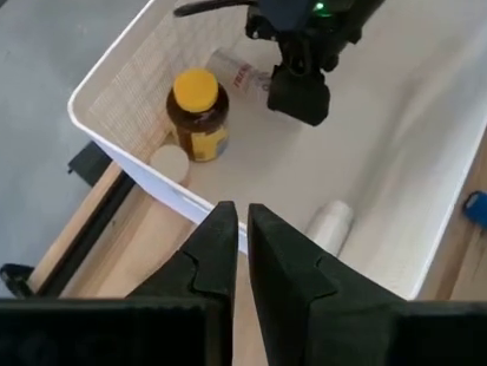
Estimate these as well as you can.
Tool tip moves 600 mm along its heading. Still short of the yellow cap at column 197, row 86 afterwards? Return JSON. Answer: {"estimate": false}
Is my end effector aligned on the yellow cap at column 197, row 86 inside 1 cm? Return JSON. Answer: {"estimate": false}
